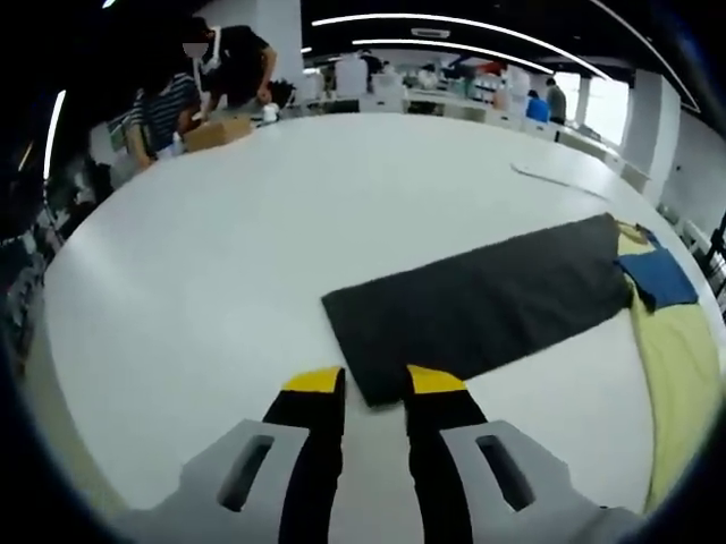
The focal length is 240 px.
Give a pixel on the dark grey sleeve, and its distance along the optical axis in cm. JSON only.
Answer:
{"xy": [477, 306], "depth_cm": 16.2}

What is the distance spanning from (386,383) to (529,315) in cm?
11.6

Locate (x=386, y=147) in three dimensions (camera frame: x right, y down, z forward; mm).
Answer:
(28, -253, 463)

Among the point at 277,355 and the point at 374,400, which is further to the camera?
the point at 277,355

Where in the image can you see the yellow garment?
(681,351)

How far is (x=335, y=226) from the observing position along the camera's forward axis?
25.5cm

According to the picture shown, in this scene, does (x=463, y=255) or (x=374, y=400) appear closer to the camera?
(x=374, y=400)

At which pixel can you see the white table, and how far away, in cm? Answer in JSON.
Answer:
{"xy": [227, 249], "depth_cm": 23.2}

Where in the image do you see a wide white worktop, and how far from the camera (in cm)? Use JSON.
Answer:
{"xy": [284, 204], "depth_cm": 30.1}

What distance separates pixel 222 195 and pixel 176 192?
236 millimetres

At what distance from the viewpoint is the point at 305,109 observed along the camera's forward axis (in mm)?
2061

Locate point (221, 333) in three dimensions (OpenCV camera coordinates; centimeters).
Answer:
(-11.5, 5.0, 15.2)

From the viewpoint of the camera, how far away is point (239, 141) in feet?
2.298

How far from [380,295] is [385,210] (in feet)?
0.436

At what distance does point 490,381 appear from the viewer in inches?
4.85

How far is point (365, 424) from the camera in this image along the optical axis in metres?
0.110

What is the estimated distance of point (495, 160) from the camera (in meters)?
0.423

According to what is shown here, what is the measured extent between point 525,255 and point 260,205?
1.103 ft

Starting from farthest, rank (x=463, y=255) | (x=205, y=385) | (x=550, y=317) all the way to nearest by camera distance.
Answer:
(x=463, y=255) > (x=550, y=317) > (x=205, y=385)

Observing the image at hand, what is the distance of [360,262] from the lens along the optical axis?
209 millimetres

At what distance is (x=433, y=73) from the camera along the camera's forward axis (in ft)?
12.923
